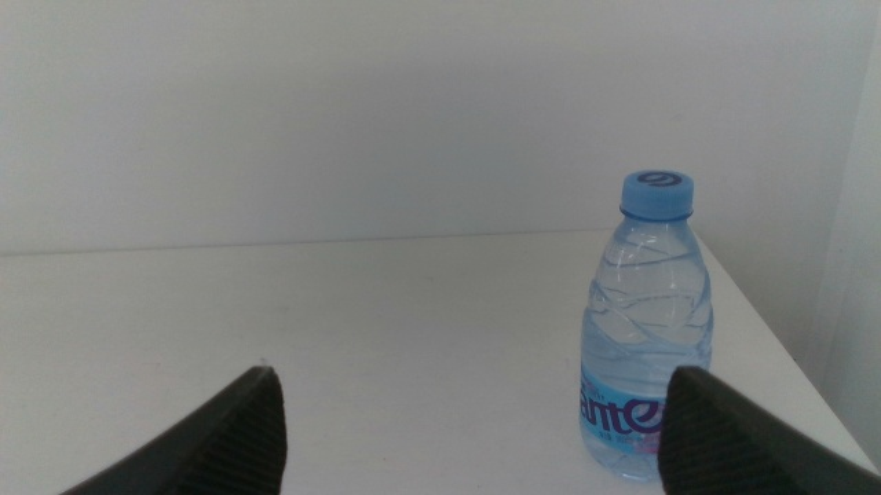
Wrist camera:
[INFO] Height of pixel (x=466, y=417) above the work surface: 0.0 in
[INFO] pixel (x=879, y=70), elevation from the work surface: 6.4 in
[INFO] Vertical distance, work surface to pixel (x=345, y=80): 6.2 in
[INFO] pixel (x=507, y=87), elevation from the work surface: 5.9 in
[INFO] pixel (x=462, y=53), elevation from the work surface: 7.1 in
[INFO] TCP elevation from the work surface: 7.2 in
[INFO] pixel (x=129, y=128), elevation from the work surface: 4.4 in
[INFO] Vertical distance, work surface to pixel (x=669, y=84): 5.9 in
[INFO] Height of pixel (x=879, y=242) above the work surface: 0.9 in
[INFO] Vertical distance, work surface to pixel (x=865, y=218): 1.4 in
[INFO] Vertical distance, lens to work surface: 10.4 in
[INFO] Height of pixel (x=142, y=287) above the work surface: 0.0 in
